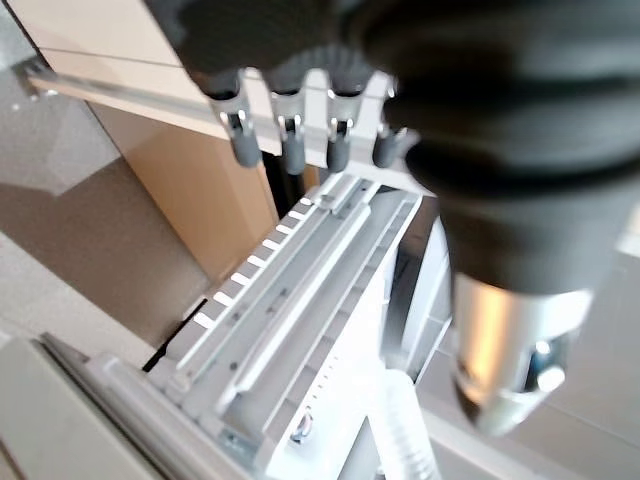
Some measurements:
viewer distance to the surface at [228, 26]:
0.073 metres.
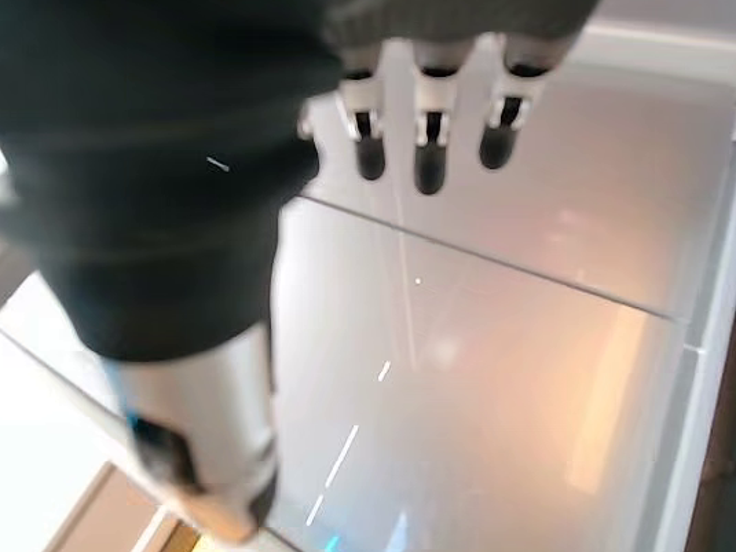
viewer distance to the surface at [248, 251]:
0.066 metres.
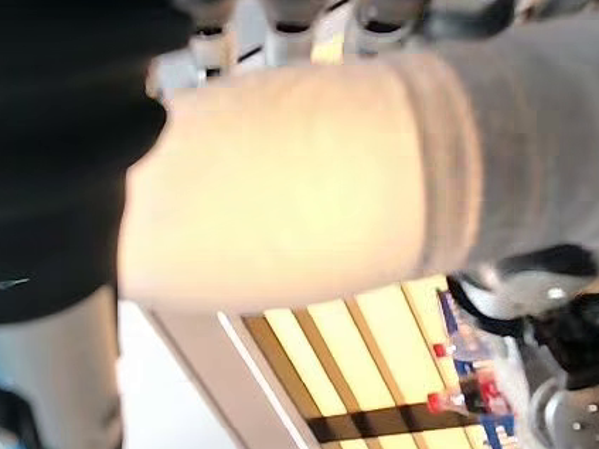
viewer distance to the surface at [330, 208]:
0.135 metres.
